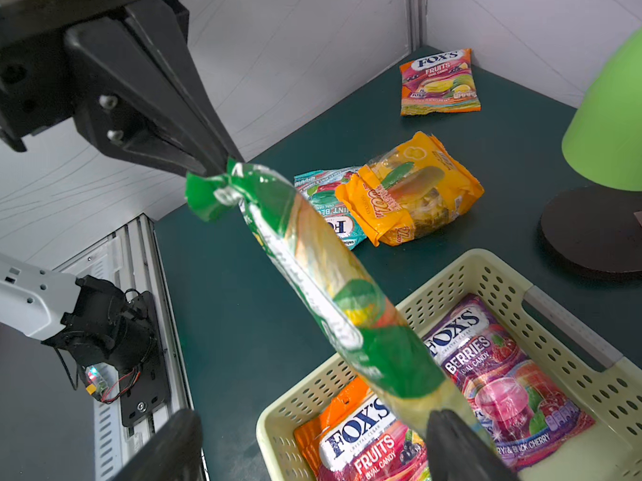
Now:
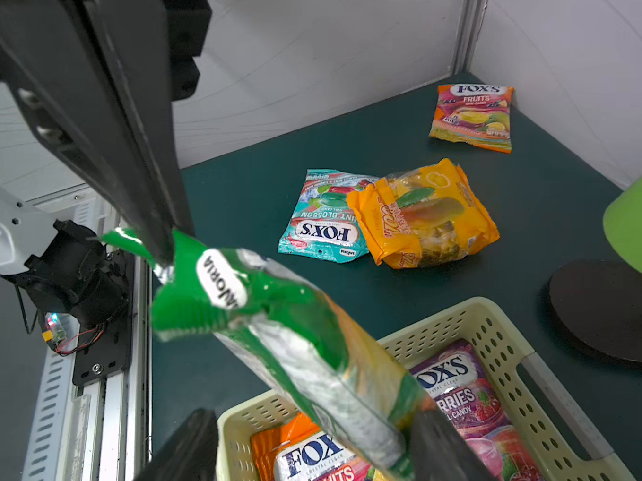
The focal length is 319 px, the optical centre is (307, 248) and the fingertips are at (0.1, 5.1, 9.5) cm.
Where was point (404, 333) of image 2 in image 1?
[411, 300]
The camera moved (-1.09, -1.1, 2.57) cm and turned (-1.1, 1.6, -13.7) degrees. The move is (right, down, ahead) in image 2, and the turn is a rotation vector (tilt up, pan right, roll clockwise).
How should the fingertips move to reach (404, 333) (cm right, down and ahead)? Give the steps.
In image 1: (411, 300)
Lens distortion: small, but non-square pixels can throw off triangulation
Depth by eye ≈ 32.1 cm
Right of the camera ≈ 9.8 cm
Down from the camera ≈ 8.1 cm
Offset = (right, down, depth) - fingertips = (9.8, 8.1, 32.1) - (0.1, 5.1, 9.5) = (9.7, 3.0, 22.6) cm
Would the fingertips close on that exact spot? no
